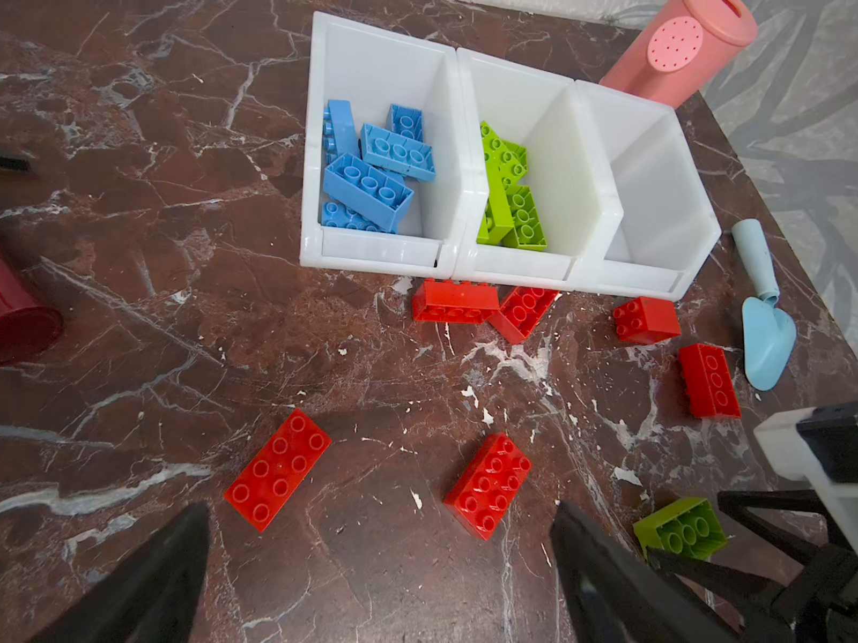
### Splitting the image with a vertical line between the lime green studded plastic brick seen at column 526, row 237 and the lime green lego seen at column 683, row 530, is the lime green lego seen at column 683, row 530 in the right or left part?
Right.

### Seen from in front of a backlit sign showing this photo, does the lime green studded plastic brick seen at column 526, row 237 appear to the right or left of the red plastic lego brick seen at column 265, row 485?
Right.

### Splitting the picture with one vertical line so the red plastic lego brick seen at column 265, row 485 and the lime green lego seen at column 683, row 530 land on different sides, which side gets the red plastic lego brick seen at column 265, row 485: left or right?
Left.

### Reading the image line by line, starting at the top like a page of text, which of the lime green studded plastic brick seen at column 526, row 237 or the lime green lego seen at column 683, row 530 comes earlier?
The lime green studded plastic brick.

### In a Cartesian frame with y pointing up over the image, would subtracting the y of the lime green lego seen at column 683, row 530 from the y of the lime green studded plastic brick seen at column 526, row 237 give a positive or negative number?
Positive.

